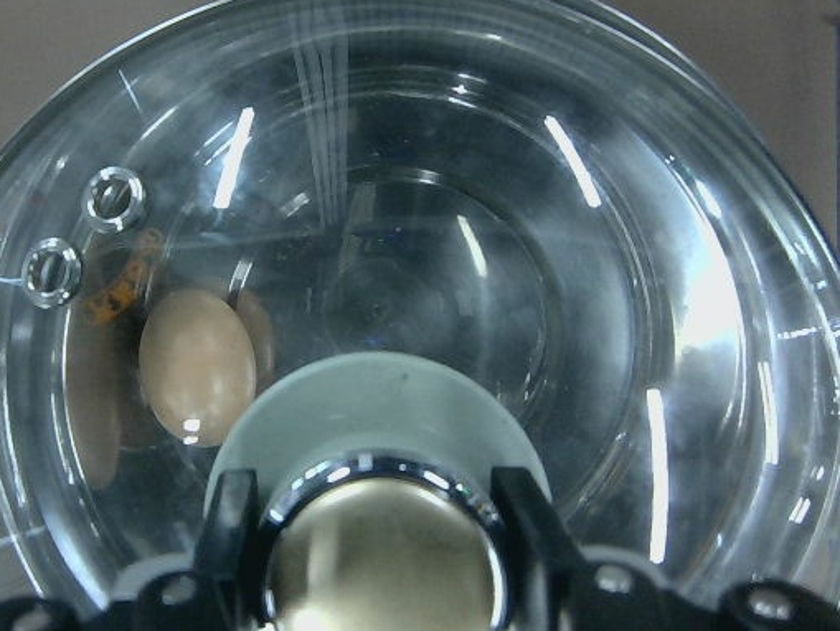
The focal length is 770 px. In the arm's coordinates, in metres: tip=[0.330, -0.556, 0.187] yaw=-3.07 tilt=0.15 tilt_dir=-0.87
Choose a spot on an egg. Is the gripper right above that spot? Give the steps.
Egg: pixel (197, 349)
Spot straight below the gripper: (371, 511)
Gap right in the image ≈ -0.065 m
Gap up in the image ≈ 0.019 m
Image right, in the arm's axes = (cos(yaw), sin(yaw)) = (cos(-3.07), sin(-3.07)) = (-0.997, -0.072)
Image up, in the arm's axes = (-sin(yaw), cos(yaw)) = (0.072, -0.997)
Move = gap right × image right + gap up × image up = -0.065 × (-0.997, -0.072) + 0.019 × (0.072, -0.997) = (0.066, -0.014) m
Target = tip + move = (0.330, -0.556) + (0.066, -0.014) = (0.396, -0.570) m
Length of the move = √(0.066² + (-0.014)²) = 0.067 m
Lined up (within 0.02 m)? 0.067 ≥ 0.02, so no
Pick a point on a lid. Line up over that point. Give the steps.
Lid: pixel (438, 159)
Spot straight below the gripper: (371, 511)
Gap right in the image ≈ 0.024 m
Gap up in the image ≈ 0.085 m
Image right, in the arm's axes = (cos(yaw), sin(yaw)) = (cos(-3.07), sin(-3.07)) = (-0.997, -0.072)
Image up, in the arm's axes = (-sin(yaw), cos(yaw)) = (0.072, -0.997)
Move = gap right × image right + gap up × image up = 0.024 × (-0.997, -0.072) + 0.085 × (0.072, -0.997) = (-0.018, -0.086) m
Target = tip + move = (0.330, -0.556) + (-0.018, -0.086) = (0.312, -0.642) m
Length of the move = √((-0.018)² + (-0.086)²) = 0.088 m
Lined up before the move (within 0.02 m)? 0.088 ≥ 0.02, so no
